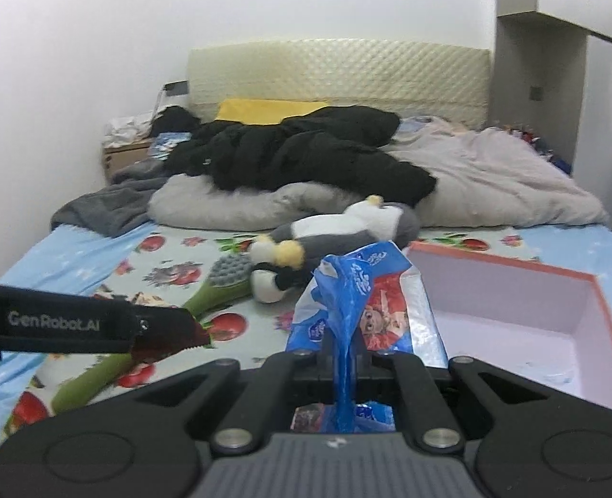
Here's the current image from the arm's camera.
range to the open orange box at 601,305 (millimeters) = 356
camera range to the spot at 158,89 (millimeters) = 2007
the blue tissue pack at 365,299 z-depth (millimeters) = 145
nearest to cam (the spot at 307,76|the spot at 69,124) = spot at 69,124
